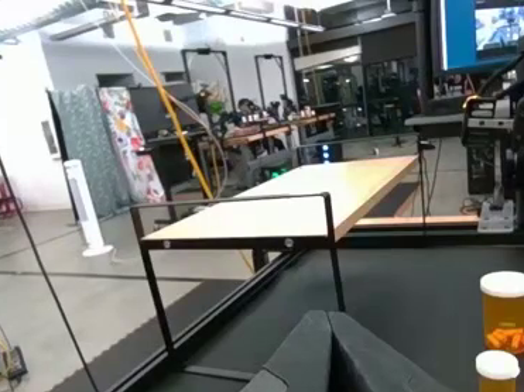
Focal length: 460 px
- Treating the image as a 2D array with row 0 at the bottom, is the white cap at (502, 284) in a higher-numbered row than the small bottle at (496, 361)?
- yes
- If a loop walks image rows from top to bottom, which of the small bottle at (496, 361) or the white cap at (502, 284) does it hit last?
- the small bottle
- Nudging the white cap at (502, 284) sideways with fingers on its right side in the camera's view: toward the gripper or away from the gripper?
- toward the gripper
